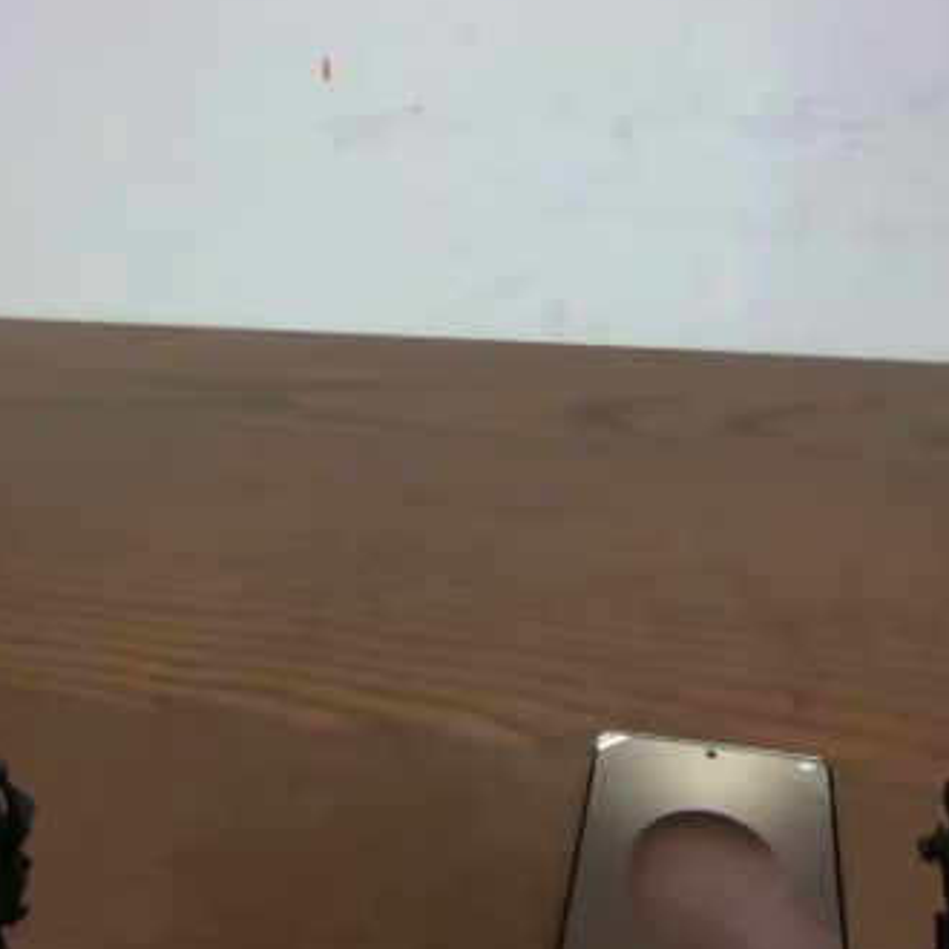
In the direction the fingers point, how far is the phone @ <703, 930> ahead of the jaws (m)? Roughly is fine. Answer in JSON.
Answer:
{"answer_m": 0.11}
